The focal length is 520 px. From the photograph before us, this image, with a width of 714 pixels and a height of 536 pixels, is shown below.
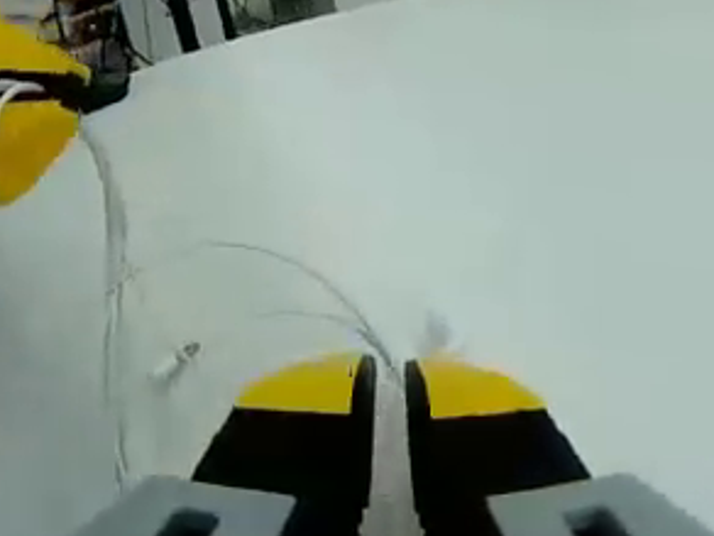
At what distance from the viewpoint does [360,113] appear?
0.354m

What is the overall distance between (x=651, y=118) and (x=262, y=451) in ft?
1.006

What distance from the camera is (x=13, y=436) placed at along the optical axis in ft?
0.611

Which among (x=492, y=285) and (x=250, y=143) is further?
(x=250, y=143)

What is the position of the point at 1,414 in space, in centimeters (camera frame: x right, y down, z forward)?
(-16.5, 8.1, 19.5)

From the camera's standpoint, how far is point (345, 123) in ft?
1.143

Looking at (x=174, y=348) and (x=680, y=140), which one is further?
(x=680, y=140)

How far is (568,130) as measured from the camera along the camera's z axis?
0.946 feet

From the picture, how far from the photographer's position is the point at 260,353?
21.0 cm

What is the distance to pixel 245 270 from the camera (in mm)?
251

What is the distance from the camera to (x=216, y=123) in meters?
0.388

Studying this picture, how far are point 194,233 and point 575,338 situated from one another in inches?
8.02

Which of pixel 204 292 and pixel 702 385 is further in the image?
pixel 204 292

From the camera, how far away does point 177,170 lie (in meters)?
0.342

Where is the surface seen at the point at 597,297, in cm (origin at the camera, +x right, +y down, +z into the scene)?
(9.7, 1.6, 19.6)

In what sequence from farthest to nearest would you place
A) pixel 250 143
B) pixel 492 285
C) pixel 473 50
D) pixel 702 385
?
pixel 473 50, pixel 250 143, pixel 492 285, pixel 702 385

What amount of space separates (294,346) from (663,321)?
0.485ft

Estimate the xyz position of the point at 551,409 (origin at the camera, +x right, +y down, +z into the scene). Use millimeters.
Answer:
(65, 52, 167)

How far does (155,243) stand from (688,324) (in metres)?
0.267

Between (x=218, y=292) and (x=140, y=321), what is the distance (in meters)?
0.042

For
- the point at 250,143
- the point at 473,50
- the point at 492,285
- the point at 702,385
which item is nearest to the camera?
the point at 702,385

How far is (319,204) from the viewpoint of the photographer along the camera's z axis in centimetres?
28.2

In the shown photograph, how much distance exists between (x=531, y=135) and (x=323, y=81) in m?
0.197
